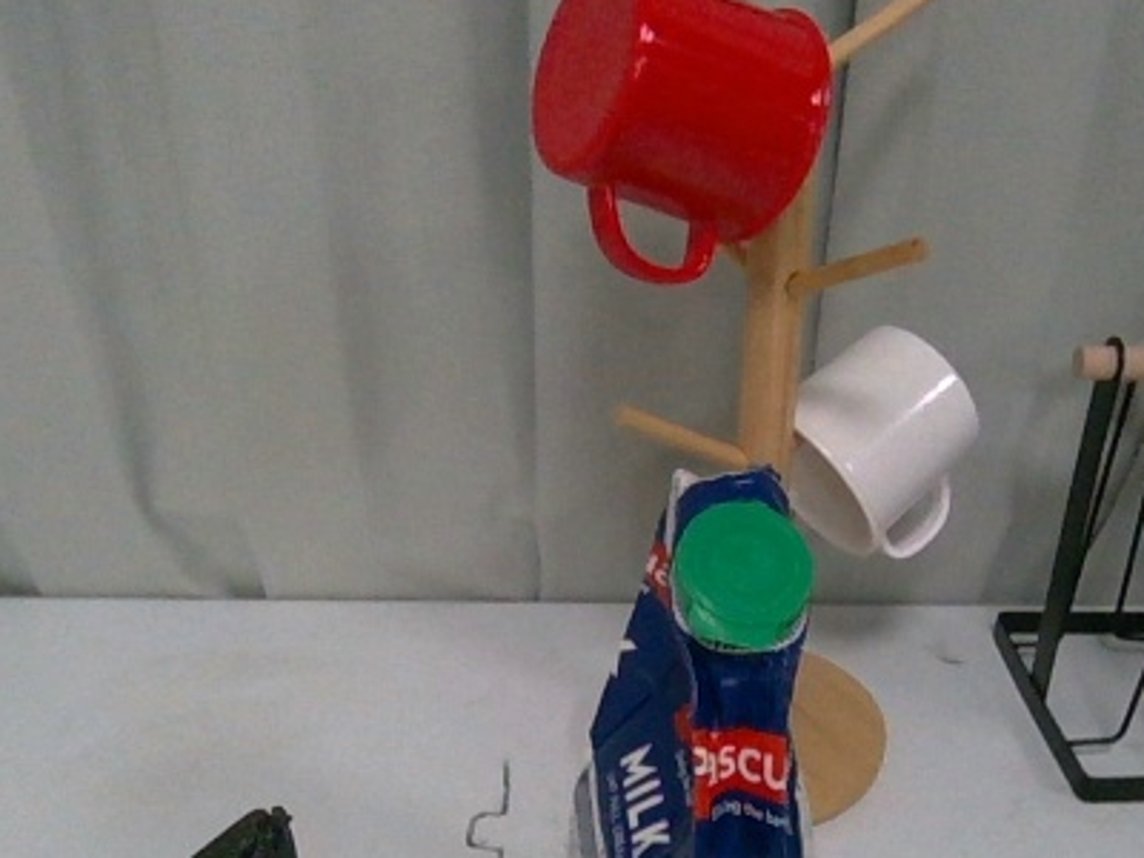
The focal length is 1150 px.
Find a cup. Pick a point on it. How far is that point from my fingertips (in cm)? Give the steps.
Where the fingertips would meet: at (737, 822), depth ≈ 10.2 cm
Cup: at (679, 104), depth ≈ 32.7 cm
Forward = object depth - fingertip depth = 32.7 - 10.2 = 22.5 cm
Right of the fingertips ≈ 0.3 cm
Down from the fingertips ≈ -15.8 cm
Distance = √(forward² + right² + down²) = √(22.5² + 0.3² + (-15.8)²) = 27.5 cm
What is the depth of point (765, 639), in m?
0.240
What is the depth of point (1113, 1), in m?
0.432
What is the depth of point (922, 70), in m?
0.440
